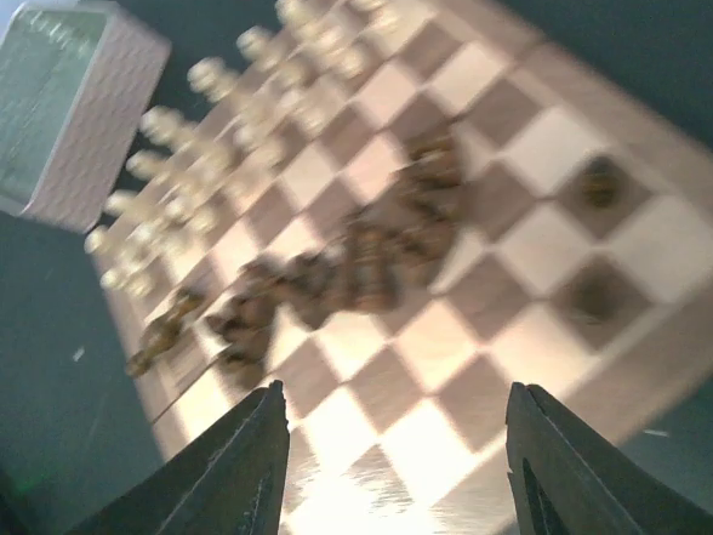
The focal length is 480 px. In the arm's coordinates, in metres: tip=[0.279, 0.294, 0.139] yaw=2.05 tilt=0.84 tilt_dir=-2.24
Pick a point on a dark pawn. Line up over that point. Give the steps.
Dark pawn: at (376, 297)
Spot straight below the gripper: (508, 399)
Offset right in the picture ≈ -0.051 m
Offset up in the picture ≈ 0.042 m
Picture right, in the arm's axes = (cos(yaw), sin(yaw)) = (cos(2.05), sin(2.05)) = (-0.461, 0.887)
Picture up, in the arm's axes = (-sin(yaw), cos(yaw)) = (-0.887, -0.461)
Move = offset right * picture right + offset up * picture up = -0.051 * (-0.461, 0.887) + 0.042 * (-0.887, -0.461) = (-0.014, -0.065) m
Target = tip + move = (0.279, 0.294) + (-0.014, -0.065) = (0.265, 0.229) m
Distance to move = sqrt((-0.014)^2 + (-0.065)^2) = 0.066 m
Lined up to begin with (within 0.02 m)? 0.066 >= 0.02, so no
